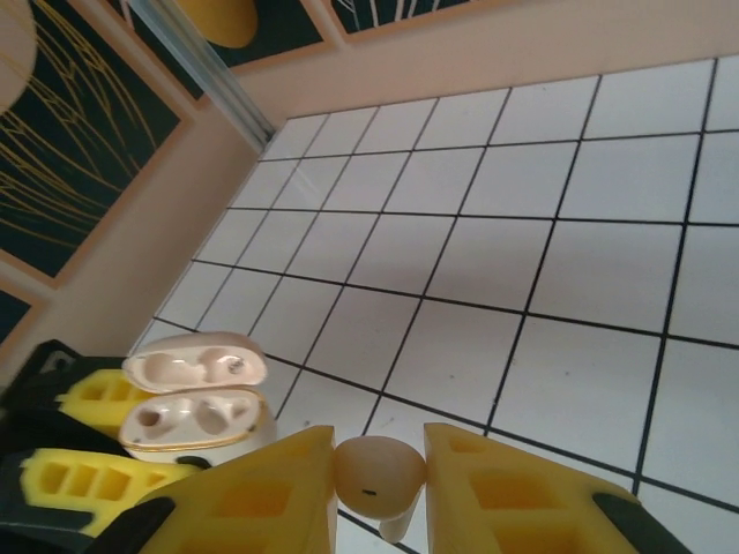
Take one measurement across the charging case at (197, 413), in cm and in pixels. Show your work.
Actual span ≈ 4.5 cm
Opposite edges: (197, 334), (197, 464)
Apparent span = 464 − 334 = 130 px
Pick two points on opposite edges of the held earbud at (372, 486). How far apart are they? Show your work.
Actual span ≈ 1.5 cm
Opposite edges: (361, 516), (391, 437)
Apparent span = √((391 − 361)² + (516 − 437)²) = 85 px
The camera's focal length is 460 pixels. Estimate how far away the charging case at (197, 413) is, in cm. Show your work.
Depth = focal length × actual span / apparent span = 460 × 4.5 / 130 = 15.9 cm
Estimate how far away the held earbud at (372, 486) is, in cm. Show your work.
Depth = focal length × actual span / apparent span = 460 × 1.5 / 85 = 8.1 cm
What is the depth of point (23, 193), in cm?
58.1
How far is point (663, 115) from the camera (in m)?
0.42
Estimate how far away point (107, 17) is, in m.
0.63
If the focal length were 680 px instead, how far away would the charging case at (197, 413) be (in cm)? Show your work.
Depth = focal length × actual span / apparent span = 680 × 4.5 / 130 = 23.5 cm
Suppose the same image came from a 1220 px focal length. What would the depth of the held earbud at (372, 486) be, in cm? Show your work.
Depth = focal length × actual span / apparent span = 1220 × 1.5 / 85 = 21.5 cm
